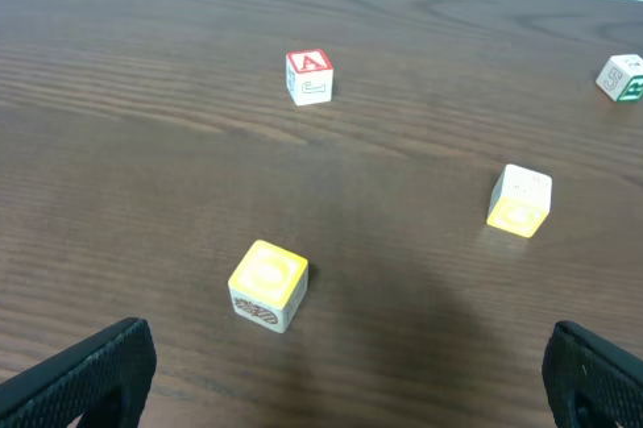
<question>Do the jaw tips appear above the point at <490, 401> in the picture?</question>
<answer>Yes.</answer>
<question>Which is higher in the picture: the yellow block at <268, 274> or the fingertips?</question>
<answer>In the picture, the yellow block at <268, 274> appears higher than the fingertips.</answer>
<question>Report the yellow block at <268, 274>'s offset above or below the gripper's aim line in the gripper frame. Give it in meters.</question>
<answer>It's 0.055 meters down in the gripper's frame.</answer>
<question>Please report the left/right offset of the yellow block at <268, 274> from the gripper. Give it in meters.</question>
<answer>Maybe 0.037 meters to the left.</answer>
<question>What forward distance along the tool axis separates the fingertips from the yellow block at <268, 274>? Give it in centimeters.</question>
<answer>Roughly 9.8 centimeters.</answer>
